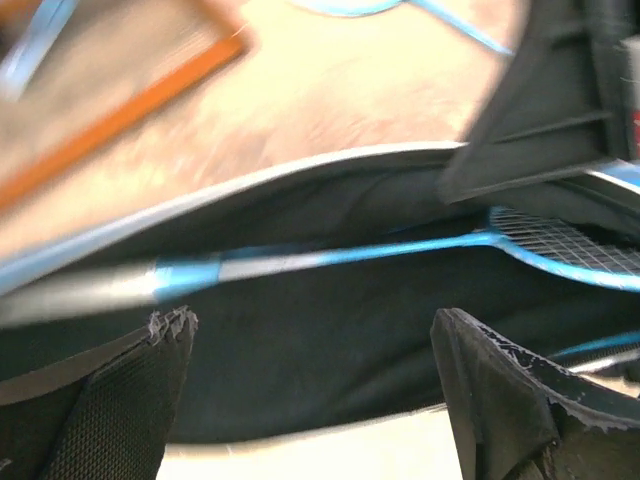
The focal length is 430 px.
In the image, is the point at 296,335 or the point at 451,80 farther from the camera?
the point at 451,80

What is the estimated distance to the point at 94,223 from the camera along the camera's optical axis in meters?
0.40

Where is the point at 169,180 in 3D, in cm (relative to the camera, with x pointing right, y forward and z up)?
(-14.2, 41.6, 5.6)

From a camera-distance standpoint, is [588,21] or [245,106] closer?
[588,21]

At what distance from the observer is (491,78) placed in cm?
48.6

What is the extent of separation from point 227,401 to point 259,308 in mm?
79

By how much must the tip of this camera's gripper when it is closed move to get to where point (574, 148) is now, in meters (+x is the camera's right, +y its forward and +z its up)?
(0.116, 0.043, 0.069)

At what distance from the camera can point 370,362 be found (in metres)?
0.36

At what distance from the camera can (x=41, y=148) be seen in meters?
0.41

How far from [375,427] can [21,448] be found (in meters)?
0.34

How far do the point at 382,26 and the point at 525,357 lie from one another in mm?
478

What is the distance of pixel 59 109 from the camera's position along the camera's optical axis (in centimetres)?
42.1

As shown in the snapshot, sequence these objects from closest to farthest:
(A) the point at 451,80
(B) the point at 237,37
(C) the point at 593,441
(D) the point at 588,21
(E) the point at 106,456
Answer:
1. (C) the point at 593,441
2. (E) the point at 106,456
3. (D) the point at 588,21
4. (B) the point at 237,37
5. (A) the point at 451,80

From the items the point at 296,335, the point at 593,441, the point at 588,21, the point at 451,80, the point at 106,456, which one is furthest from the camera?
the point at 451,80

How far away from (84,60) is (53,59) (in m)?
0.03

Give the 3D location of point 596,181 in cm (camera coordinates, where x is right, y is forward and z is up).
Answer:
(13.2, 19.7, 2.8)

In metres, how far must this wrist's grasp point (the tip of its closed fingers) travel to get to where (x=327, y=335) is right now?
0.22

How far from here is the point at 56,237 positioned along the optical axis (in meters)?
0.39

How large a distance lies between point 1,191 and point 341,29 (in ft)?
1.22

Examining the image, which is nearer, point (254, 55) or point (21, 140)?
point (21, 140)

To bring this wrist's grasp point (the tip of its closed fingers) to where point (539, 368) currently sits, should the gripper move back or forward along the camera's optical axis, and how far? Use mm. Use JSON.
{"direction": "back", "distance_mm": 54}

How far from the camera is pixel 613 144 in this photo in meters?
0.18

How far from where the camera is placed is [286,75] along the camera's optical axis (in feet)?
1.51

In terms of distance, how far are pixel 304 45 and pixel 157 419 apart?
1.443 ft

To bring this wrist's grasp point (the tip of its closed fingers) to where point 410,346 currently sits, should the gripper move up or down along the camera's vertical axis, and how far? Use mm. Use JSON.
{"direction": "down", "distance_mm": 63}

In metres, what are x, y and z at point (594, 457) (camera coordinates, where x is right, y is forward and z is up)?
(0.043, 0.064, -0.034)

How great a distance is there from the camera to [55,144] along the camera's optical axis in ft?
1.35
